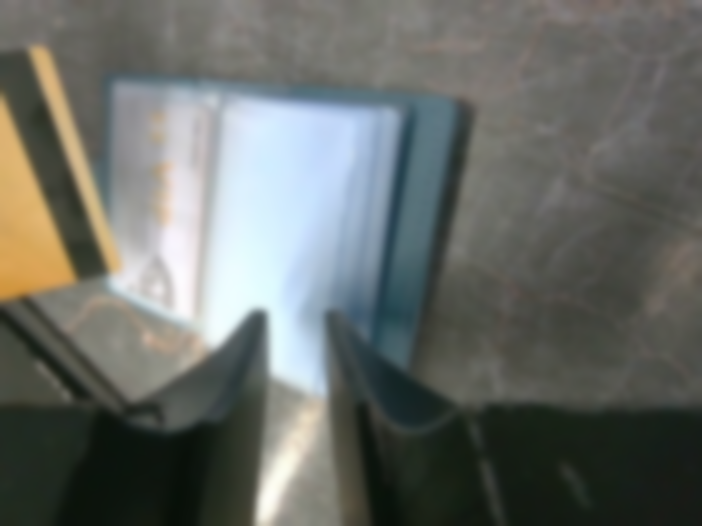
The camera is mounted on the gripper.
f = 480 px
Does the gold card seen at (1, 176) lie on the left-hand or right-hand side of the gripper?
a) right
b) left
b)
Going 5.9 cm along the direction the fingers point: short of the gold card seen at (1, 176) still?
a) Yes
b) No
b)
